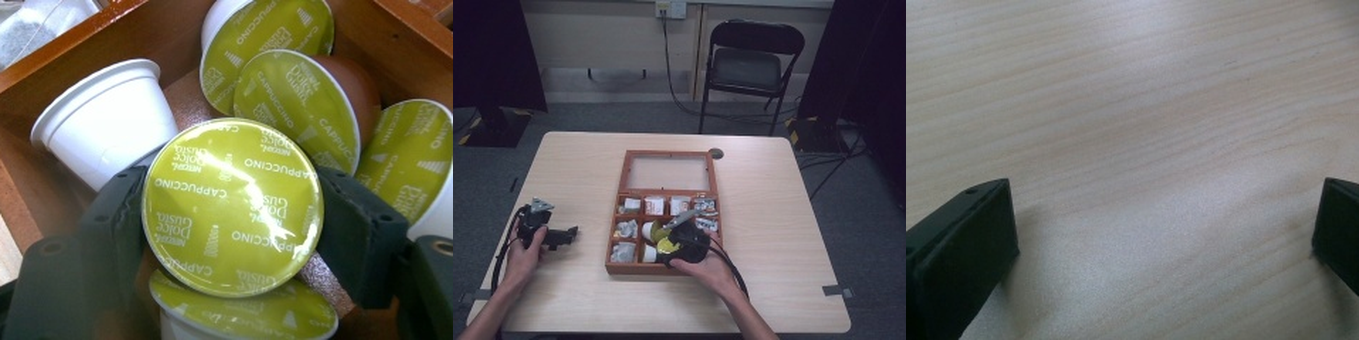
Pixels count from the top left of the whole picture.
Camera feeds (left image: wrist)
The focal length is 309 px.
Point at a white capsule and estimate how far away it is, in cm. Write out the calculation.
Pixel: (102, 121)
Edge pixels: (58, 156), (160, 85)
Apparent span = √((160 - 58)² + (156 - 85)²) = 124 px
Actual span ≈ 4.2 cm
Depth = focal length × actual span / apparent span = 309 × 4.2 / 124 = 10.5 cm
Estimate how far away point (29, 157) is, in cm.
10.9
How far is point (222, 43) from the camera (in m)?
0.105
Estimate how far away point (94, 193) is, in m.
0.134
